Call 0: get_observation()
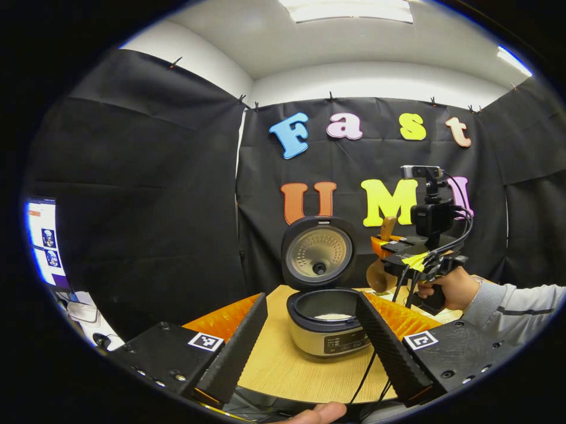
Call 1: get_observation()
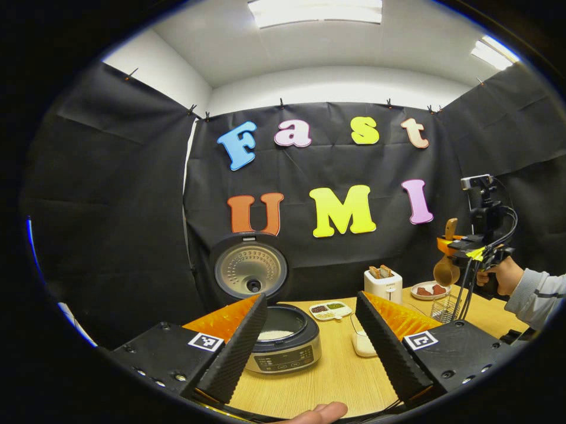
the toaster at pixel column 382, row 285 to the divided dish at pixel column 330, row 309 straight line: 25 cm.
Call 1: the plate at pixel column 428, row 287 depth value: 57 cm.
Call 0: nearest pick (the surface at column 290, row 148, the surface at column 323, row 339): The surface at column 323, row 339.
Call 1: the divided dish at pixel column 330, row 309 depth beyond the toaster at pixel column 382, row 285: 12 cm.
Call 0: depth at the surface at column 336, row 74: 118 cm.
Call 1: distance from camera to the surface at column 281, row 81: 130 cm.
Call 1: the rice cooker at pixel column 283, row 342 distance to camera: 29 cm.
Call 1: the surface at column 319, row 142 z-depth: 100 cm.
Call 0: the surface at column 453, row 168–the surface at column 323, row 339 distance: 115 cm.
